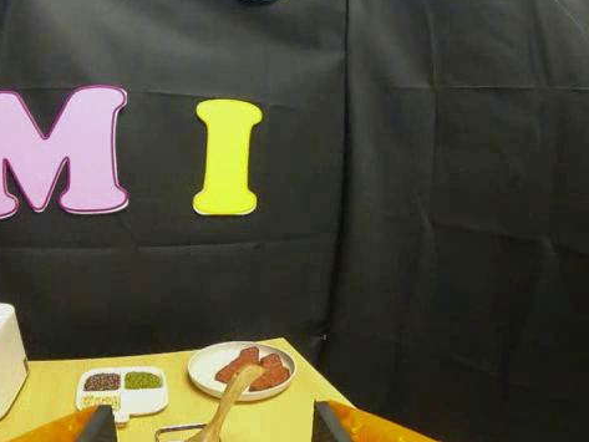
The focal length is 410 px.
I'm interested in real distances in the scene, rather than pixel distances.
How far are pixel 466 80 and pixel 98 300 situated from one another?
1080 millimetres

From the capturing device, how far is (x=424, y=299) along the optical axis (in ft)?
3.206

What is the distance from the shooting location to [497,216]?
0.841 metres

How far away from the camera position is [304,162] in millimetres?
1116

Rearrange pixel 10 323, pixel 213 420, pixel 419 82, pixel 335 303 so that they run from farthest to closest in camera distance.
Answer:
1. pixel 335 303
2. pixel 419 82
3. pixel 10 323
4. pixel 213 420

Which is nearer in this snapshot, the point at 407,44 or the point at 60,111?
the point at 60,111

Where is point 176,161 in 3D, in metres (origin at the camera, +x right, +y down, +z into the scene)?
(-0.277, -0.164, 0.914)

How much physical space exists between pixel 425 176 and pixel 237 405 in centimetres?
74.6

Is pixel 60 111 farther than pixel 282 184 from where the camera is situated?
No

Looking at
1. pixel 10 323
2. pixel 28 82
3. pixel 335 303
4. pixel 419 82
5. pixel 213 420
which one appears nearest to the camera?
pixel 213 420

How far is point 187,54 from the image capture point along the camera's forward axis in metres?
0.902

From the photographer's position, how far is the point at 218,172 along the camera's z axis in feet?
3.199

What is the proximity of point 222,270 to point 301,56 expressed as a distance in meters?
0.729

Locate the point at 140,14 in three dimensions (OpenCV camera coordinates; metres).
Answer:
(-0.353, -0.594, 0.822)

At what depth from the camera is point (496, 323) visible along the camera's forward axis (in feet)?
2.698

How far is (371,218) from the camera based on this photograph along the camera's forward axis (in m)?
1.111

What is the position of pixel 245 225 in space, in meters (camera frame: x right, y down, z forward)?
(-0.125, 0.015, 1.031)

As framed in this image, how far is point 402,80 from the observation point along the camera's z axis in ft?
3.352

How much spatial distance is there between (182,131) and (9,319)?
61.9 cm

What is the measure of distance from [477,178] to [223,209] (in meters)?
0.632

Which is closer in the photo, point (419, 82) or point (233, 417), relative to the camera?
point (233, 417)

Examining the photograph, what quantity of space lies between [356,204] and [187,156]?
500mm

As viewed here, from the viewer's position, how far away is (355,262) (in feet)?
3.755
